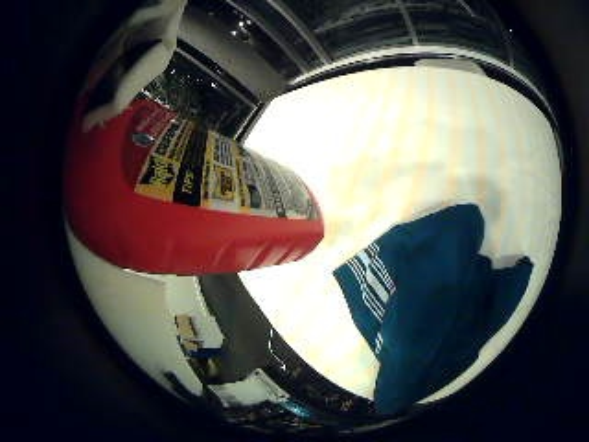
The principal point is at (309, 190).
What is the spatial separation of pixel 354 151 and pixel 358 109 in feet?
0.60

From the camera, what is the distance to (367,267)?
216 mm

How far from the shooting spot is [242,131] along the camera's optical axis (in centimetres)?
269.3

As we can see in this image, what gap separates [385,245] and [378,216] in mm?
65

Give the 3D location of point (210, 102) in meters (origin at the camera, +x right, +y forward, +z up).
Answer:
(-2.160, 2.162, 1.698)

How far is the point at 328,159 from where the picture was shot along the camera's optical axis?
0.40 m

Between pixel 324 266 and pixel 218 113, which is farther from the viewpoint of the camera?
pixel 218 113

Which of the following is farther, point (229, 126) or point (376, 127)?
point (229, 126)

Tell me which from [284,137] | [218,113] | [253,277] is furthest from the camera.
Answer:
[218,113]

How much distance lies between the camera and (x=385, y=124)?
34.0 centimetres

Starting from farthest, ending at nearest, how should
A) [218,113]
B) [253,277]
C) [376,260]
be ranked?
[218,113] > [253,277] > [376,260]

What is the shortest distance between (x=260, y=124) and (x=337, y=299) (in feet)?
3.54

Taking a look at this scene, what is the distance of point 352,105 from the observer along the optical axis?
45.0cm

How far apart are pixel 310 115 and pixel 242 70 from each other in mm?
2089

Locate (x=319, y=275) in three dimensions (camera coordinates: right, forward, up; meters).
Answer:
(0.011, 0.271, -0.203)

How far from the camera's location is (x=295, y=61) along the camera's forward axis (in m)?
1.72

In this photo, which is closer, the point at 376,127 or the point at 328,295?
the point at 328,295

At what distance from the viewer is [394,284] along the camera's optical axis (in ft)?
0.56

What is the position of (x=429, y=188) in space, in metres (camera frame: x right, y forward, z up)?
(0.225, 0.219, -0.010)

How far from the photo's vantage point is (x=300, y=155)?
0.49 metres

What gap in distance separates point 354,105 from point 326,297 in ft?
1.87

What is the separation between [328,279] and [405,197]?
0.23m

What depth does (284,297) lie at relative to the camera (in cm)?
28.9
